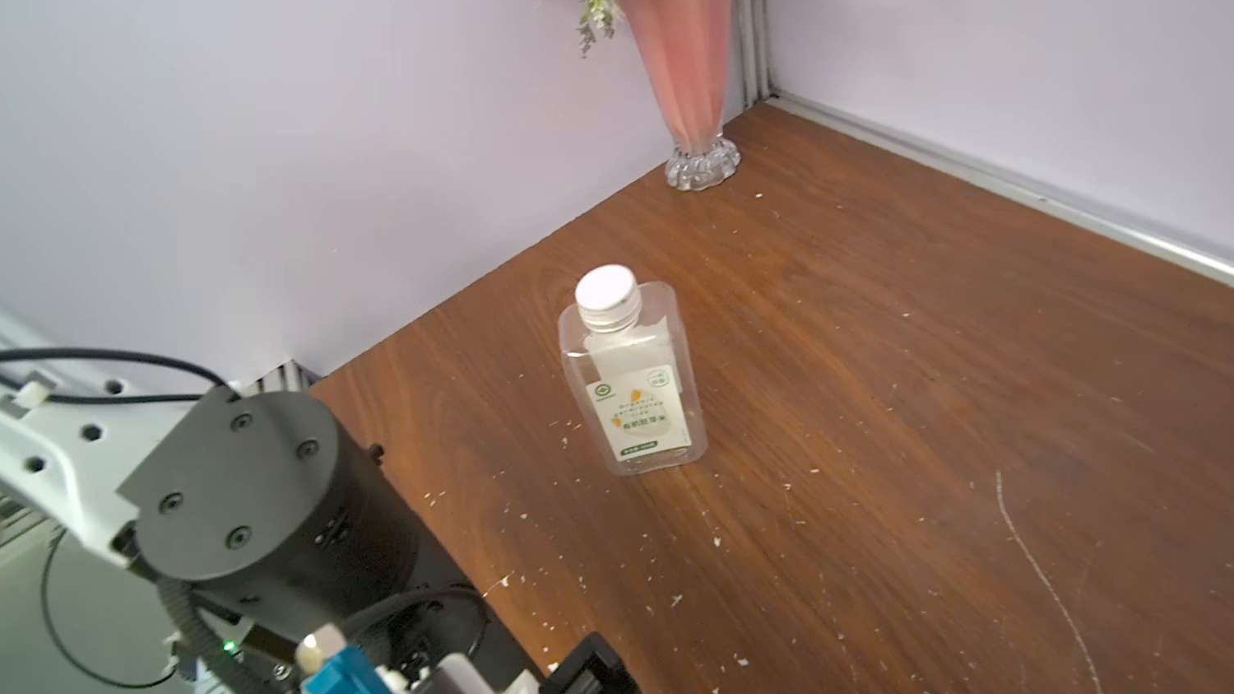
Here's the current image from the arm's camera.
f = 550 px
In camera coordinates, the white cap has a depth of 13.5 inches.
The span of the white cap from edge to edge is 1.5 inches.
